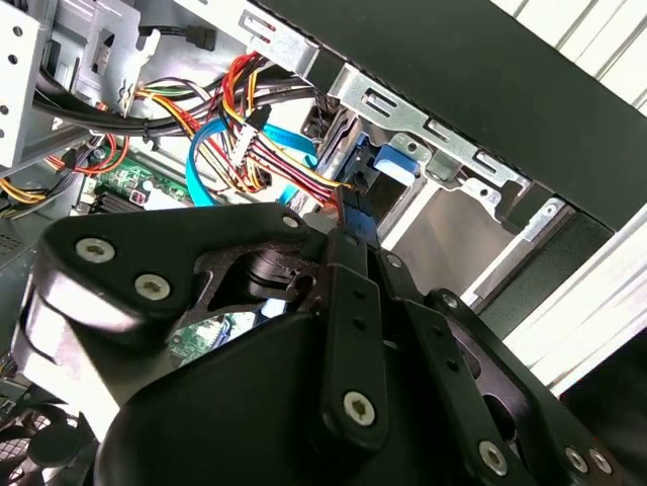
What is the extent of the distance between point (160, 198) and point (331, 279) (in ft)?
0.862

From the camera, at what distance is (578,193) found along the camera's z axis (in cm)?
14.6

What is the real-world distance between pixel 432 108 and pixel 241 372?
0.106 metres

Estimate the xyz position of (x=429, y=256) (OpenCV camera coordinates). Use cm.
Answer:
(7.4, 1.1, 27.7)

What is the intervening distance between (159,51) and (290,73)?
12.1cm

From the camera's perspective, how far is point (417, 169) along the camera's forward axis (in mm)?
160

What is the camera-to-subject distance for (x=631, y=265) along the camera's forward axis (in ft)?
1.170

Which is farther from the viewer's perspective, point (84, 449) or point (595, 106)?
point (84, 449)

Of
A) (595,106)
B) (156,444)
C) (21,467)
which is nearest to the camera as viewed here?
(156,444)

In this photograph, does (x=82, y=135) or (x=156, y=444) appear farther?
(x=82, y=135)

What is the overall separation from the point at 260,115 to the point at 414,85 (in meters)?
0.057

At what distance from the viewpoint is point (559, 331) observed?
394mm

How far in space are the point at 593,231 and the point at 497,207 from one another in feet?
0.117

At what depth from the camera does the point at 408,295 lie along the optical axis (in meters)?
0.115

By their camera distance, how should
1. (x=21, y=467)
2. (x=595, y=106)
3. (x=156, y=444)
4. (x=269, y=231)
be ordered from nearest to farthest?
(x=156, y=444)
(x=269, y=231)
(x=595, y=106)
(x=21, y=467)

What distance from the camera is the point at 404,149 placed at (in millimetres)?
155

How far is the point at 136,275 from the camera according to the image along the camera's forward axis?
7.1cm

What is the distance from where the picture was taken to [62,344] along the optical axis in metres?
0.070

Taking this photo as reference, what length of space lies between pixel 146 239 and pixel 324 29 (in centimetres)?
8.7

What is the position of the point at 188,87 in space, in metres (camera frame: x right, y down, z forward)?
(-0.093, -0.107, 0.277)

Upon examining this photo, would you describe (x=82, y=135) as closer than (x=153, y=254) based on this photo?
No

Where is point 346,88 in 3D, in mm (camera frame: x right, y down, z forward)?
(8, -52, 137)

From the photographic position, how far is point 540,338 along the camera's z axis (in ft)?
1.313
